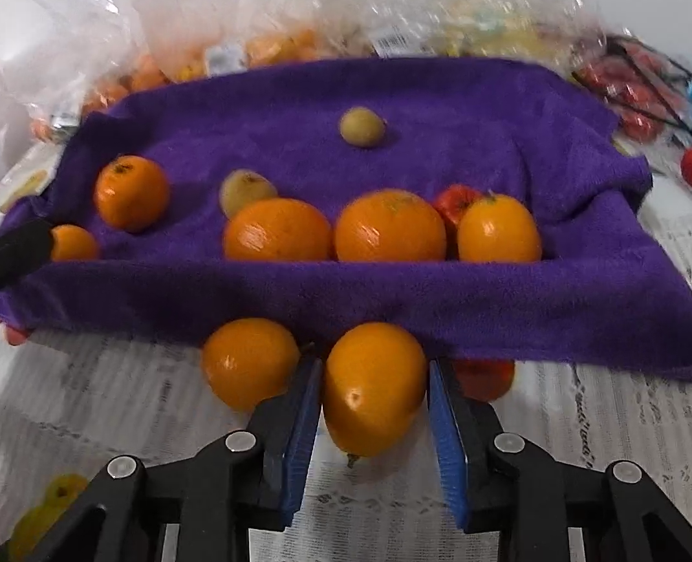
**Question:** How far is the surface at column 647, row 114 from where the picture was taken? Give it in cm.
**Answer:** approx. 18.9 centimetres

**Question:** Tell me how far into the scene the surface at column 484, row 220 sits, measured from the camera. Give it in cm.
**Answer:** approx. 13.3 centimetres

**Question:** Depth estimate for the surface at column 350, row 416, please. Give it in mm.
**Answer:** approx. 104 millimetres

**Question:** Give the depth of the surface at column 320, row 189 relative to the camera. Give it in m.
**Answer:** approx. 0.207 metres

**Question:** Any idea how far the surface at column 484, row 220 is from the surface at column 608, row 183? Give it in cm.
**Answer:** approx. 5.9 centimetres

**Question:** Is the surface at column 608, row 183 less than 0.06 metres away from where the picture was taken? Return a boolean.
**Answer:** false

